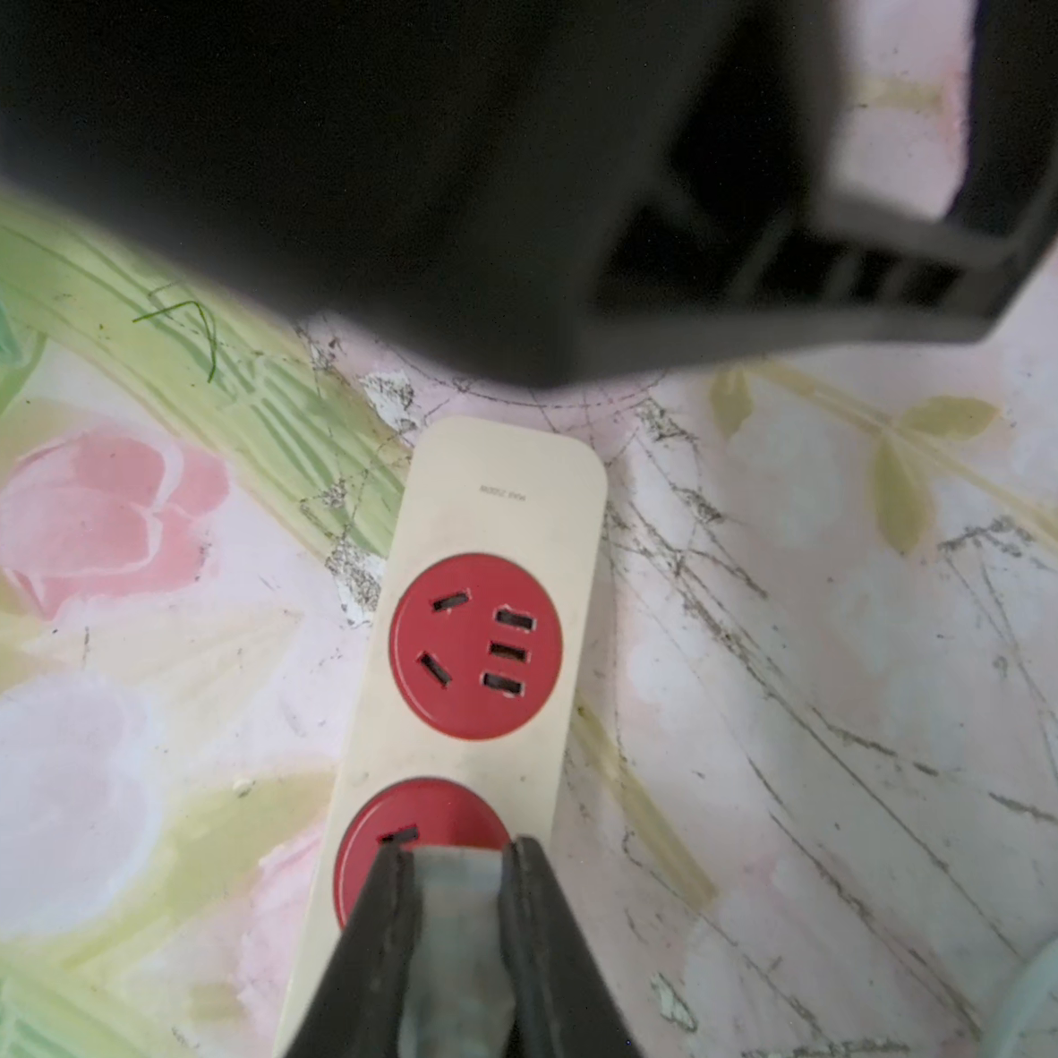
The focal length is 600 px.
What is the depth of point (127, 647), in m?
0.163
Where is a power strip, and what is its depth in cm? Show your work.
Pixel: (450, 766)
Endpoints: (351, 732), (559, 780)
Size in the image = √((559 - 351)² + (780 - 732)²) = 213 px
Actual size ≈ 4.4 cm
Depth = focal length × actual size / size in the image = 600 × 4.4 / 213 = 12.4 cm
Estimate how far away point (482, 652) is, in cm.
12.8
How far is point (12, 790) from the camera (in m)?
0.156
